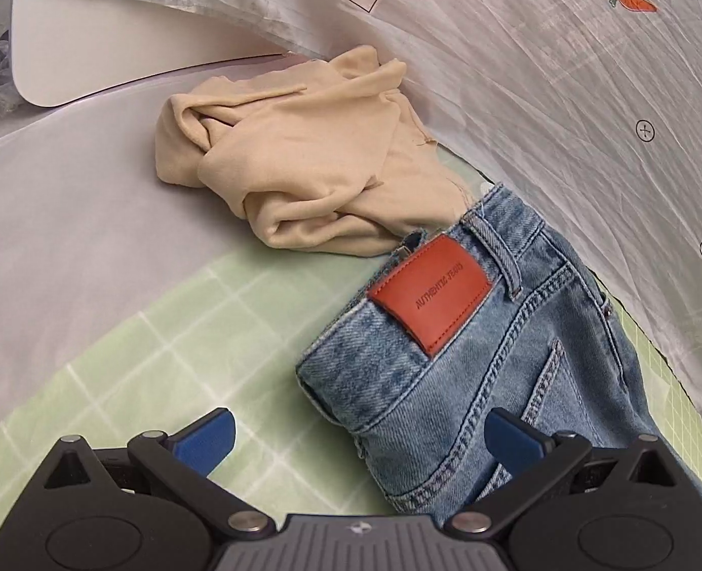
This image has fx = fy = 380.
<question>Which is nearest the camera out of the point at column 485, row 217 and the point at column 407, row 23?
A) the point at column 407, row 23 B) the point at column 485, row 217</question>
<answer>B)</answer>
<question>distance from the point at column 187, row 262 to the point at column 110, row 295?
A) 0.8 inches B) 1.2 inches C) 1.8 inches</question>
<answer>C)</answer>
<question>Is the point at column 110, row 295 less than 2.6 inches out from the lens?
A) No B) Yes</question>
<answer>A)</answer>
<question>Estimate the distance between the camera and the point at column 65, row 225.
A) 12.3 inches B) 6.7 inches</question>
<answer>B)</answer>
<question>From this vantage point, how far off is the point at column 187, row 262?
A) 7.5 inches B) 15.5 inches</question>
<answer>A)</answer>
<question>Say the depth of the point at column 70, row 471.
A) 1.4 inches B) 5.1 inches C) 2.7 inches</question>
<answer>C)</answer>
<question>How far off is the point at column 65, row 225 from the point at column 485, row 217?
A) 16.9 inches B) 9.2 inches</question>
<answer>B)</answer>
